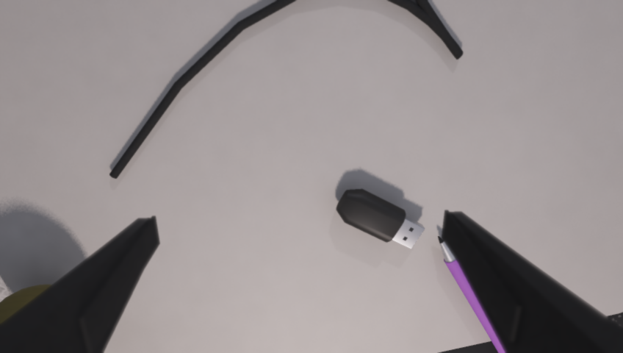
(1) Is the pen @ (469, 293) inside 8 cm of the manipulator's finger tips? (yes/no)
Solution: no
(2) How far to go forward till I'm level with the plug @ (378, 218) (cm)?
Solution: About 6.5 cm.
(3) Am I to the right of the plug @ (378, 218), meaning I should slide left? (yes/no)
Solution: no
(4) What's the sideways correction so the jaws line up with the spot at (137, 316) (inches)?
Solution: Approximately 3.3 in to the left.
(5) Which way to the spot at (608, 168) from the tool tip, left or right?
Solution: Right.
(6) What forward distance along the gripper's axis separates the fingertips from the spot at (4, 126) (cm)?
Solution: Around 7.4 cm to go.
